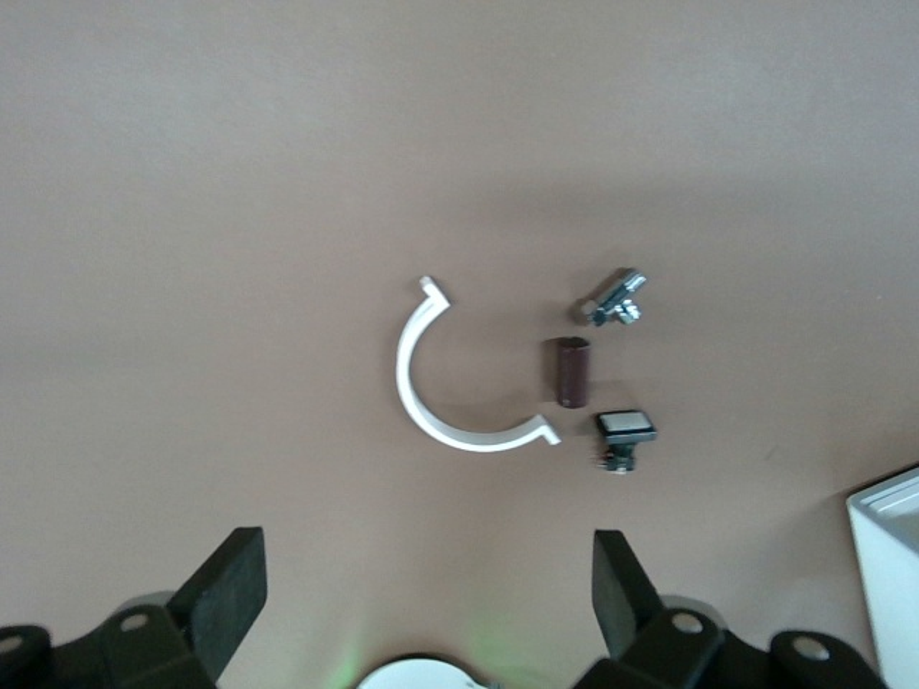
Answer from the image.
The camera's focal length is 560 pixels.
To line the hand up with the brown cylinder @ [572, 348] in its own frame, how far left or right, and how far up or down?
Right by 4.2 in, up by 1.4 in.
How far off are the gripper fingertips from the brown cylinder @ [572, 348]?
14.0 in.
